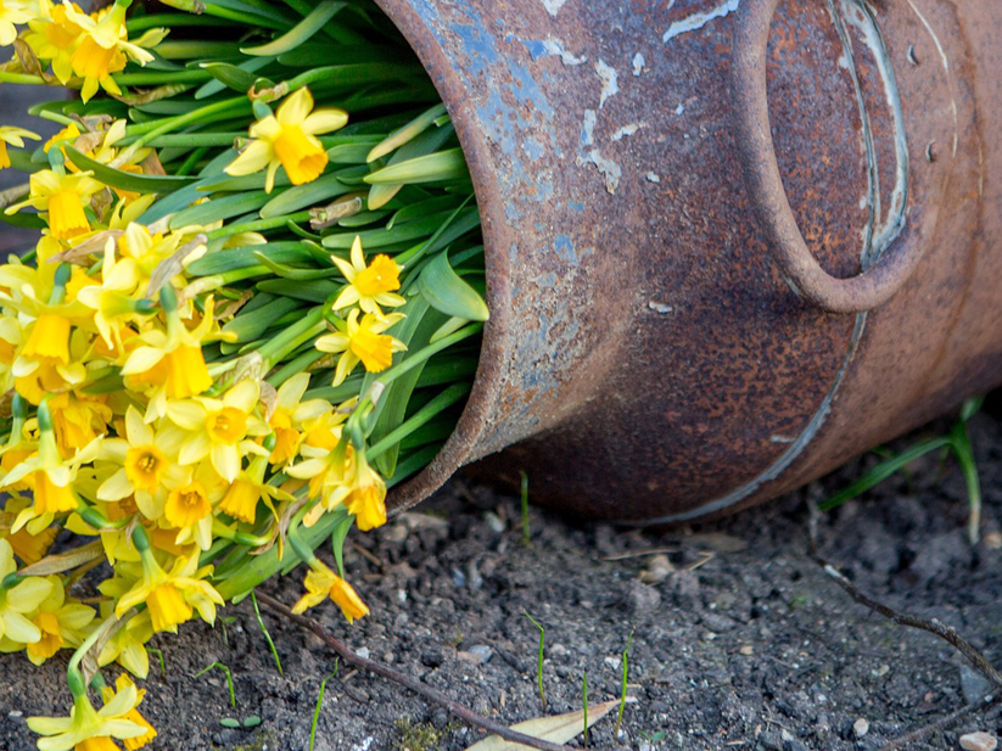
### How much jaw opening does the green flower stem seen at <186, 118> require, in centimeters?
0.4cm

### Tell me the distance from the viewpoint to the green flower stem seen at <186, 118>.
(a) 73.5cm
(b) 16.7cm
(c) 8.0cm
(d) 35.1cm
a

